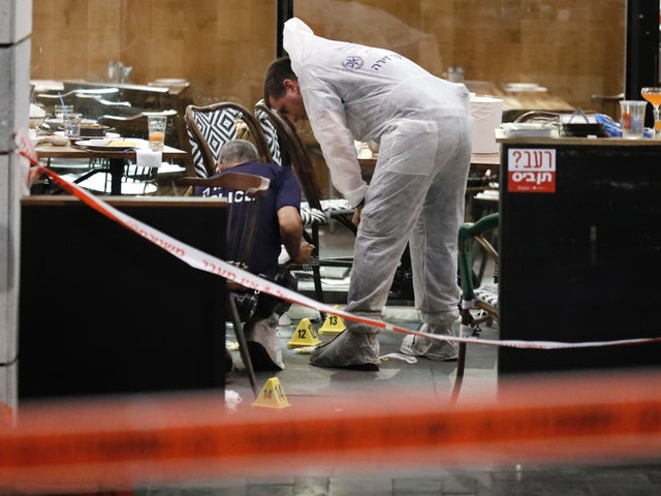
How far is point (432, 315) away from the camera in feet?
47.8

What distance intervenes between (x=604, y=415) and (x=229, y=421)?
146cm

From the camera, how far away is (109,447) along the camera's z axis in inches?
335

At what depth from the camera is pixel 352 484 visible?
33.9 feet

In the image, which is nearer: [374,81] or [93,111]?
[374,81]

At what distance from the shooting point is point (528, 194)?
1097cm

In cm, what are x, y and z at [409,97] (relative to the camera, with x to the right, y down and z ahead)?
(42, -80, 1373)

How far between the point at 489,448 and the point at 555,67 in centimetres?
1036

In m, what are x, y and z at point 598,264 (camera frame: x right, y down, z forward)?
(1.14, 0.07, 11.07)

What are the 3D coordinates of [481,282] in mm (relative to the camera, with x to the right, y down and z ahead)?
(1096, 251, 18775)

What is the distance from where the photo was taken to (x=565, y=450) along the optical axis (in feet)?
35.7

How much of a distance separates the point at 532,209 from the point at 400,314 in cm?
633

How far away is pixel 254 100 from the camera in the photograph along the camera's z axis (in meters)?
19.1

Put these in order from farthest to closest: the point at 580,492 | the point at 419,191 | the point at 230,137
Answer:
the point at 230,137 > the point at 419,191 > the point at 580,492

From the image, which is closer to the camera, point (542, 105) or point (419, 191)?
point (419, 191)

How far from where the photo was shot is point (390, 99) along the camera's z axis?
13733 mm

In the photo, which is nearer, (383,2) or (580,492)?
(580,492)

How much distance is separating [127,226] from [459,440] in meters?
1.96

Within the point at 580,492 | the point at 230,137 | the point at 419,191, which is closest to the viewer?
the point at 580,492

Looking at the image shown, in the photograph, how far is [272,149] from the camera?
17.2 meters

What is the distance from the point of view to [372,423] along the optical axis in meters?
8.18

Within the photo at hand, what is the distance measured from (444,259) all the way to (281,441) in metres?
6.44

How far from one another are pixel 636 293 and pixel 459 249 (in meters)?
1.06
